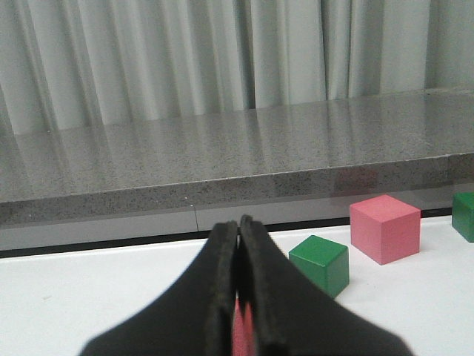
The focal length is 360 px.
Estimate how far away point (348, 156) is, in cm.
56.9
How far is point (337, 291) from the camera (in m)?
0.413
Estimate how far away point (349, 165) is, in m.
0.532
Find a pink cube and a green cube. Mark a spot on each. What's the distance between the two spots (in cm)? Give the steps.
Pink cube: at (384, 222), depth ~ 44.4 cm
Green cube: at (321, 259), depth ~ 40.2 cm
Difference in the image plane ~ 9.2 cm
Depth difference = 44.4 - 40.2 = 4.2 cm
Total distance = sqrt(difference in the image plane**2 + depth difference**2) = sqrt(9.2**2 + 4.2**2) = 10.1 cm
